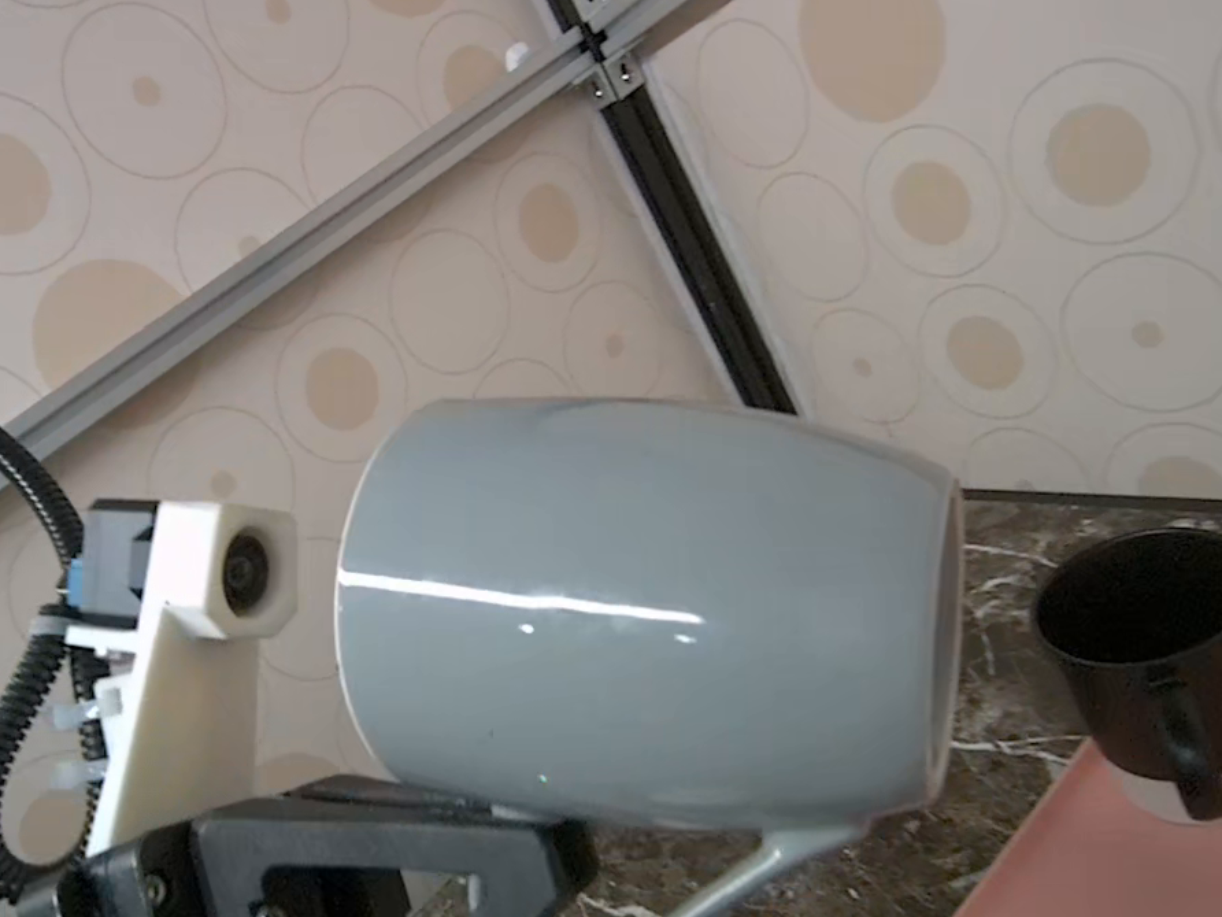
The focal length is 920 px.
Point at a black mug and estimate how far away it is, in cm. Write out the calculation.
Location: (1154, 617)
Endpoints: (1132, 534), (1203, 821)
Size in the image = √((1203 - 1132)² + (821 - 534)²) = 296 px
Actual size ≈ 13.0 cm
Distance = focal length × actual size / size in the image = 920 × 13.0 / 296 = 40.4 cm
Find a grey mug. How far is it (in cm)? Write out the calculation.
Location: (641, 594)
Endpoints: (347, 697), (952, 697)
Size in the image = 952 - 347 = 605 px
Actual size ≈ 10.5 cm
Distance = focal length × actual size / size in the image = 920 × 10.5 / 605 = 16.0 cm
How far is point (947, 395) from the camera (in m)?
0.721
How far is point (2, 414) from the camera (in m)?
0.600
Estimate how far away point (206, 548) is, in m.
0.222
